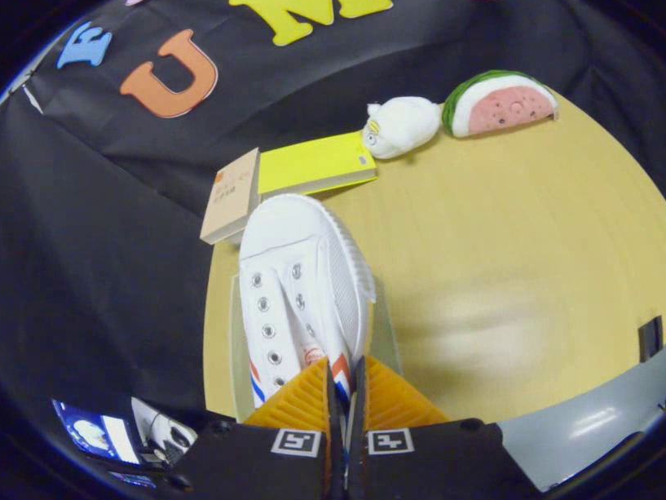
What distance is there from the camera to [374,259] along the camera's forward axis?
46.8cm

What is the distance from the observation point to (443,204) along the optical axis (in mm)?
451

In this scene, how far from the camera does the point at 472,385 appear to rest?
288mm

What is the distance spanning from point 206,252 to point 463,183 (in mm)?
985

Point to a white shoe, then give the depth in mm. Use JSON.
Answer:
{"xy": [299, 285], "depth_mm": 153}

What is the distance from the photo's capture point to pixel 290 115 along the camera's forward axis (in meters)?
0.659

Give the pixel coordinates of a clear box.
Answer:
(389, 326)

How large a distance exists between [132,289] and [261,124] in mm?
781

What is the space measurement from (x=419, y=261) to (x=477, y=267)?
10.0cm

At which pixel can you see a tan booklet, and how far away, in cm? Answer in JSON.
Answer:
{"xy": [232, 195], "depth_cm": 56.4}

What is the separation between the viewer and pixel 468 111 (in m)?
0.411

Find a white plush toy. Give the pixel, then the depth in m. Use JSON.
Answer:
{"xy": [401, 125], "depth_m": 0.463}

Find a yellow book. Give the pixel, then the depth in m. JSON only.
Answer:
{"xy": [315, 163], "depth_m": 0.540}

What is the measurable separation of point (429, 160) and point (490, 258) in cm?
28.2

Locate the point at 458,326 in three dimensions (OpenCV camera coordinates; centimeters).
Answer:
(18.7, 13.2, 34.6)

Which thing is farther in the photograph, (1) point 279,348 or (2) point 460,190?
(2) point 460,190

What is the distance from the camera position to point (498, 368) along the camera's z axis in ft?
0.917

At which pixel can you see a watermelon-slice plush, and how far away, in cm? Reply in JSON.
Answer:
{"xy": [501, 103], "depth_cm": 36.6}

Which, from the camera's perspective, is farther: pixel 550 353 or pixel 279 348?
pixel 550 353

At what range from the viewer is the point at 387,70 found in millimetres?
528

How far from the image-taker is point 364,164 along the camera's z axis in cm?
52.3

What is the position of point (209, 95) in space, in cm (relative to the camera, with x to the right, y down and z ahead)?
(-36.1, -50.0, 55.5)
